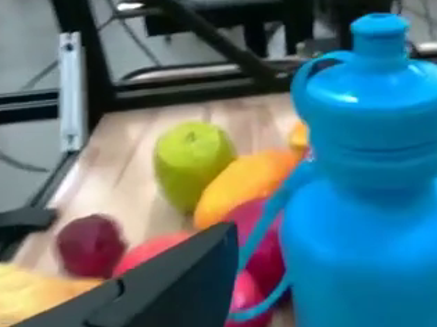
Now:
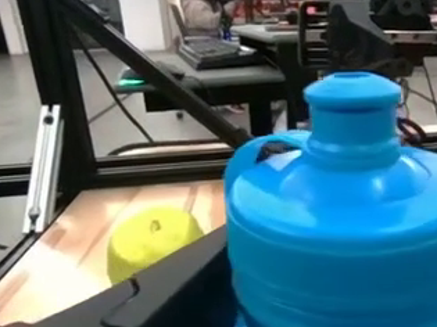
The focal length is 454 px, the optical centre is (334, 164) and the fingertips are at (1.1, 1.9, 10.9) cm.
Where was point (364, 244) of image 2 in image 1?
[387, 110]
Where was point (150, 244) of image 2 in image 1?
[192, 152]
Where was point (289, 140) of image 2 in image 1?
[337, 57]
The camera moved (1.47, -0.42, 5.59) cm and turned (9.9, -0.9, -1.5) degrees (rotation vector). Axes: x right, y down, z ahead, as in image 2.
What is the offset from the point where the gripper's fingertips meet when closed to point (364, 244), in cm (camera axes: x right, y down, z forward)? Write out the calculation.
Match in image 1: (387, 110)
Lens distortion: small
Corrected for the turn = (387, 110) rotated by (-9.9, 0.9, 1.5) degrees = (394, 190)
Parallax in y = 190 − 244 = -54 px
Pixels from centre = 190 − 164 = 26 px
Depth = (focal length × move down − pixels from centre × move ahead) / parallax = (454 × (-0.42) − 26 × 5.59) / (-54) = (-190.68 − 145.34) / (-54) = -336.02 / (-54) = 6.2 cm
Right of the camera = (x − centre x) × depth / focal length = (364 − 334) × 6.2 / 454 = 0.4 cm
Down from the camera = (y − centre y) × depth / focal length = (244 − 164) × 6.2 / 454 = 1.1 cm
From the fingertips = (right, down, depth) − fingertips = (0.4, 1.1, 6.2) − (1.1, 1.9, 10.9) = (-0.7, -0.8, -4.7) cm
Would closing now pinch that exact spot? no
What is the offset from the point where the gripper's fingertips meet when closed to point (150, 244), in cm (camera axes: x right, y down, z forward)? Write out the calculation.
Match in image 1: (192, 152)
Lens distortion: small
Corrected for the turn = (192, 152) rotated by (-9.9, 0.9, 1.5) degrees = (198, 227)
Parallax in x = 198 − 150 = 48 px
Pixels from centre = 198 − 334 = -136 px
Depth = (focal length × move right − pixels from centre × move ahead) / parallax = (454 × 1.47 − (-136) × 5.59) / 48 = (667.38 − (-760.24)) / 48 = 1427.62 / 48 = 29.7 cm
Right of the camera = (x − centre x) × depth / focal length = (150 − 334) × 29.7 / 454 = -12.0 cm
Down from the camera = (y − centre y) × depth / focal length = (244 − 164) × 29.7 / 454 = 5.2 cm
From the fingertips = (right, down, depth) − fingertips = (-12.0, 5.2, 29.7) − (1.1, 1.9, 10.9) = (-13.1, 3.3, 18.8) cm
Would closing now pinch that exact spot? no
